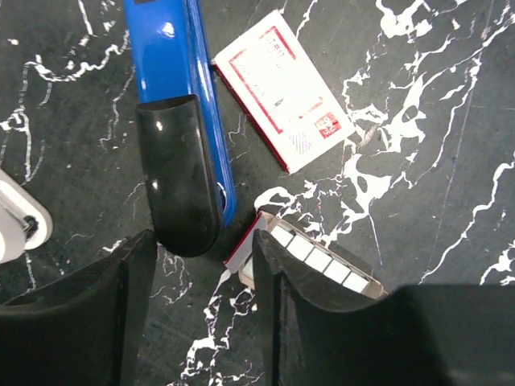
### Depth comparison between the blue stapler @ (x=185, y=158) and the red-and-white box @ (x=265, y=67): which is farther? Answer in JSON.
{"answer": "red-and-white box"}

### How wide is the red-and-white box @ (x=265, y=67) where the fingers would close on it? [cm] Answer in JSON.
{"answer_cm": 3.7}

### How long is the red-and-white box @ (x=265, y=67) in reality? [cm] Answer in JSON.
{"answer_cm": 6.7}

